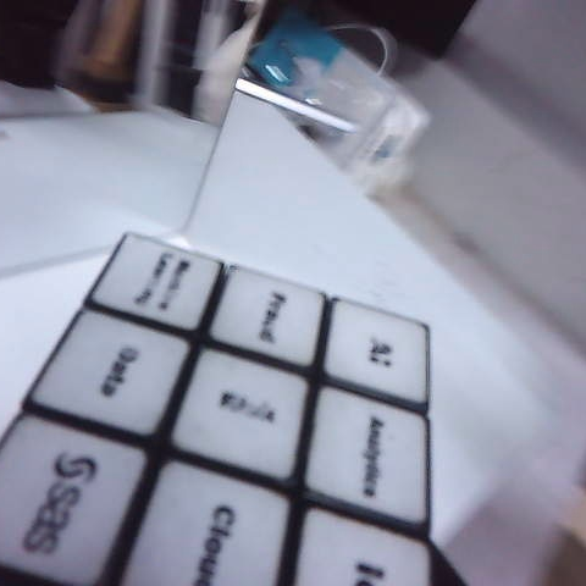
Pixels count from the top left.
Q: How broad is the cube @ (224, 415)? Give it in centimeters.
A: about 1.7 centimeters
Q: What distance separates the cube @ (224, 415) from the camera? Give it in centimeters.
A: about 7.7 centimeters
